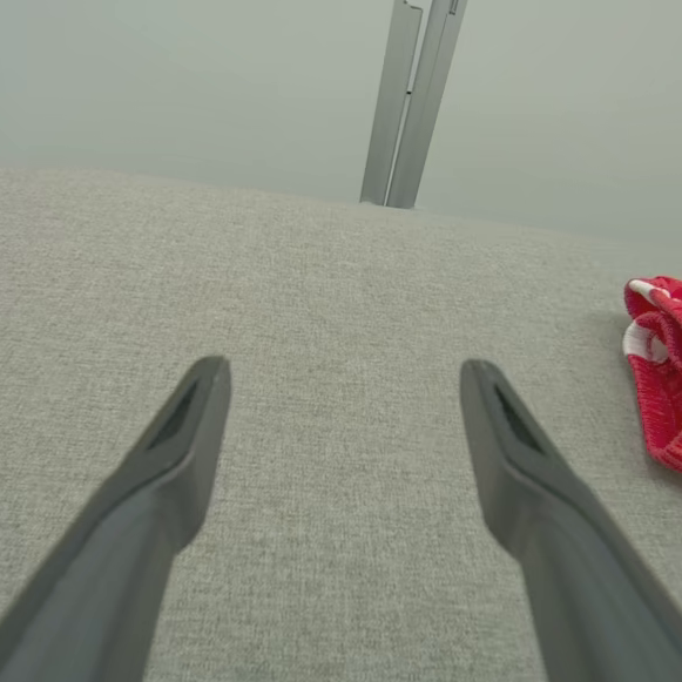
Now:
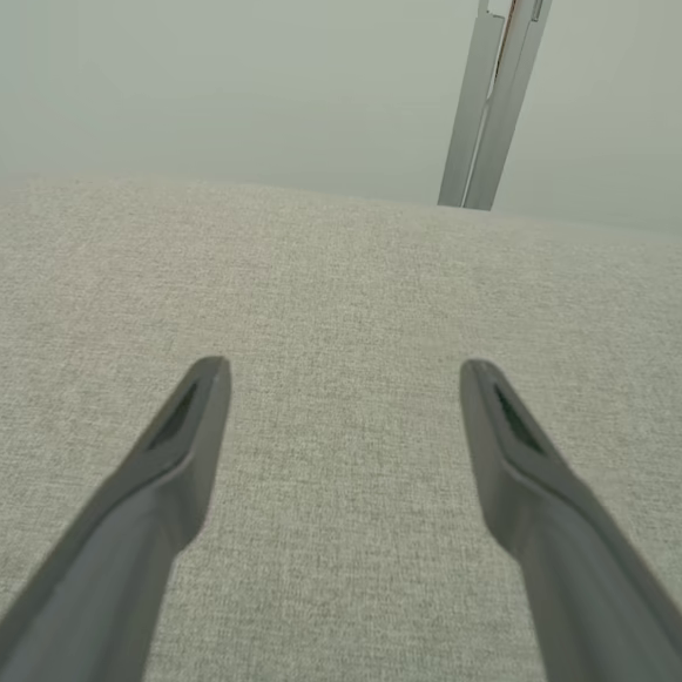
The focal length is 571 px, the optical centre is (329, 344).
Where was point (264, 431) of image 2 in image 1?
[101, 454]
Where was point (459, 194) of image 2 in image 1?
[382, 188]
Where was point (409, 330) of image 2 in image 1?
[282, 337]
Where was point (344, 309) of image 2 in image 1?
[215, 314]
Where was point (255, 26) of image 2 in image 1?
[163, 8]
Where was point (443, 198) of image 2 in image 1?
[365, 193]
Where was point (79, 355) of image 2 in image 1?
out of view
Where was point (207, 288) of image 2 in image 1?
[65, 291]
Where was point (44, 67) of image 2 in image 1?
out of view
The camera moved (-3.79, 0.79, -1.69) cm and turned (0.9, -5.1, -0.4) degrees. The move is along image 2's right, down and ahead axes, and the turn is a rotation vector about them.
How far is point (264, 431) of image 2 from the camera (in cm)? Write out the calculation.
In image 1: (101, 454)
Lens distortion: small
With the camera's turn undone = (101, 454) rotated by (-0.9, 5.1, 0.4) degrees = (157, 458)
Disparity in x = 157 - 264 = -107 px
Pixels from centre = 157 - 329 = -172 px
Depth = (focal length * move right - pixels from centre * move ahead) / disparity = (571 * (-3.79) - (-172) * (-1.69)) / (-107) = (-2164.09 - 290.68) / (-107) = -2454.77 / (-107) = 22.9 cm
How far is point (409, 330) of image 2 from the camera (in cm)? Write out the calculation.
In image 1: (282, 337)
Lens distortion: small
With the camera's turn undone = (282, 337) rotated by (-0.9, 5.1, 0.4) degrees = (333, 346)
Disparity in x = 333 - 409 = -76 px
Pixels from centre = 333 - 329 = 4 px
Depth = (focal length * move right - pixels from centre * move ahead) / disparity = (571 * (-3.79) - 4 * (-1.69)) / (-76) = (-2164.09 - (-6.76)) / (-76) = -2157.33 / (-76) = 28.4 cm
